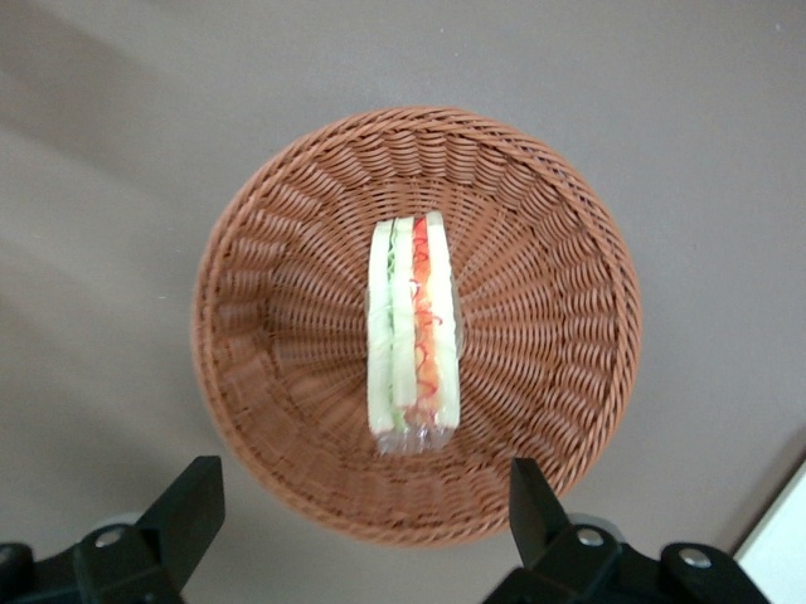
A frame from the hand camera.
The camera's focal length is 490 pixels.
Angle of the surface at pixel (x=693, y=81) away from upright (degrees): 90
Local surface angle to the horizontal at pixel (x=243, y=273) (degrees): 59
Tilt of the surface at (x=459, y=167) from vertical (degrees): 26
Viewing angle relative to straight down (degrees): 7
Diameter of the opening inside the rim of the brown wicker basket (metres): 0.272
